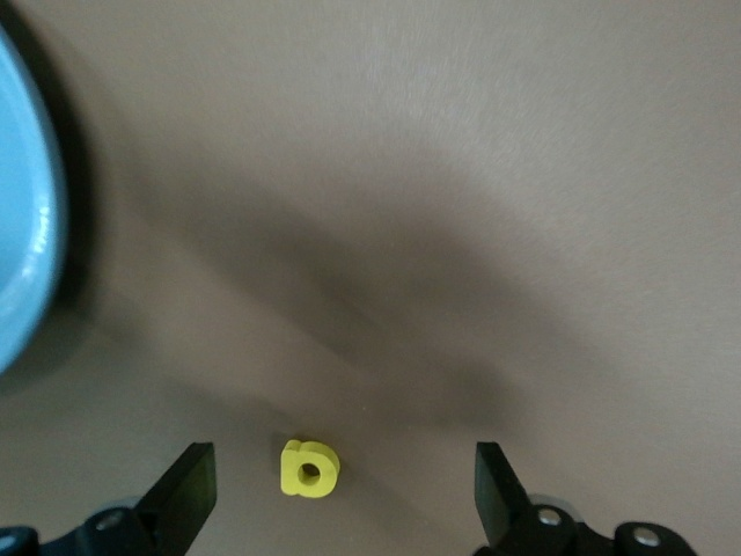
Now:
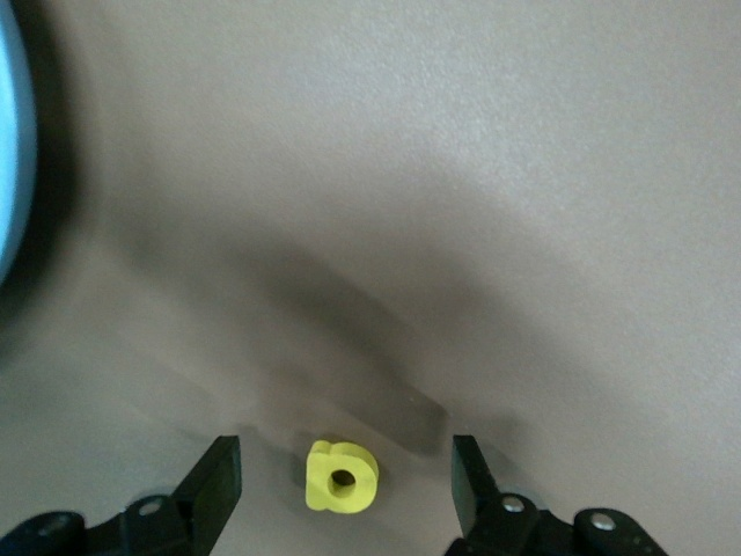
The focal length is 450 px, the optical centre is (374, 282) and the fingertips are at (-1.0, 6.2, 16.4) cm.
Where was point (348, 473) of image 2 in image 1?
[314, 466]
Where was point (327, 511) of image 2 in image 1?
[298, 495]
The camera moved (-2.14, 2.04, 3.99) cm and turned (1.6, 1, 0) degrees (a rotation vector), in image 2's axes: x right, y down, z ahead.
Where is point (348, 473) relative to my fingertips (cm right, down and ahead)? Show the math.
In image 1: (314, 466)
Lens distortion: small
Corrected for the turn = (314, 466) rotated by (-1.6, -1, 0) degrees = (305, 481)
Parallax in x = 305 − 348 = -43 px
Pixels from centre = 305 − 374 = -69 px
Depth = (focal length × move right − pixels from centre × move ahead) / parallax = (450 × (-2.14) − (-69) × 3.99) / (-43) = (-963 − (-275.31)) / (-43) = -687.69 / (-43) = 16.0 cm
Right of the camera = (x − centre x) × depth / focal length = (348 − 374) × 16.0 / 450 = -0.9 cm
Down from the camera = (y − centre y) × depth / focal length = (473 − 282) × 16.0 / 450 = 6.8 cm
From the fingertips = (right, down, depth) − fingertips = (-0.9, 6.8, 16.0) − (-1.0, 6.2, 16.4) = (0.1, 0.6, -0.4) cm
If I closed now, would that point be between the fingertips? yes
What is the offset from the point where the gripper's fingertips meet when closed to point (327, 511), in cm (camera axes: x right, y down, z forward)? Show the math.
In image 1: (298, 495)
Lens distortion: small
Corrected for the turn = (298, 495) rotated by (-1.6, -1, 0) degrees = (289, 511)
Parallax in x = 289 − 327 = -38 px
Pixels from centre = 289 − 374 = -85 px
Depth = (focal length × move right − pixels from centre × move ahead) / parallax = (450 × (-2.14) − (-85) × 3.99) / (-38) = (-963 − (-339.15)) / (-38) = -623.85 / (-38) = 16.4 cm
Right of the camera = (x − centre x) × depth / focal length = (327 − 374) × 16.4 / 450 = -1.7 cm
Down from the camera = (y − centre y) × depth / focal length = (511 − 282) × 16.4 / 450 = 8.3 cm
From the fingertips = (right, down, depth) − fingertips = (-1.7, 8.3, 16.4) − (-1.0, 6.2, 16.4) = (-0.7, 2.1, 0.0) cm
If I closed now, would that point be between the fingertips? no
